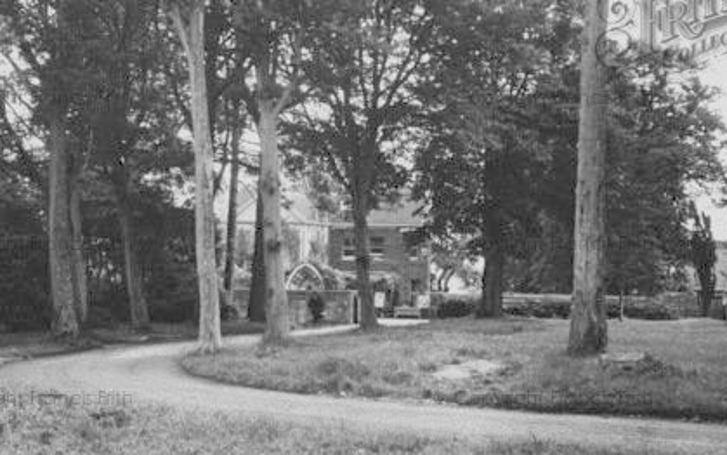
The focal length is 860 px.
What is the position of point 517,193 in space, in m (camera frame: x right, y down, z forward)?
(6.87, -1.50, 38.82)

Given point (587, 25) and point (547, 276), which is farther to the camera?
point (547, 276)

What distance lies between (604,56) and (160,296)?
28.8 m

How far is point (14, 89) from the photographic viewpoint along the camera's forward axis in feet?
98.3

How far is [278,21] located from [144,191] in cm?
1752

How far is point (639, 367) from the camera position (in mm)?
14543

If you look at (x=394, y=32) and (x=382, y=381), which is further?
(x=394, y=32)

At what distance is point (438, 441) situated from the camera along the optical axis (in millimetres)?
9840

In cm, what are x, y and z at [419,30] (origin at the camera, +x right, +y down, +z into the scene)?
(189, -676, 2979)

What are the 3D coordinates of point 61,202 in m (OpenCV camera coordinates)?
(-10.40, -0.87, 29.04)

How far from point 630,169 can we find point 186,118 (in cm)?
1909

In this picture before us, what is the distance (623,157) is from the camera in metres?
37.2

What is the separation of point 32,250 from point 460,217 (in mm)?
18931

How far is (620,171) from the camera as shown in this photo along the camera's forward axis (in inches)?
1470

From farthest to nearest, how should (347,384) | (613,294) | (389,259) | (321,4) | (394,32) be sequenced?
(389,259) → (613,294) → (394,32) → (321,4) → (347,384)

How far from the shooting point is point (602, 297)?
1726 centimetres

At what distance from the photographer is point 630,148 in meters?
38.0

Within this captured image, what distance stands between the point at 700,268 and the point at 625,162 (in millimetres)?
18313

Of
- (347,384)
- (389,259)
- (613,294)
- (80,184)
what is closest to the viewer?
(347,384)

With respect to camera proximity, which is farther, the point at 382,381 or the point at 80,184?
the point at 80,184

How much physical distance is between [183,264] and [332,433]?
33.0 m

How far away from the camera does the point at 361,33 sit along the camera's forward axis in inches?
927

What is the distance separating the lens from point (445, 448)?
9.42 meters
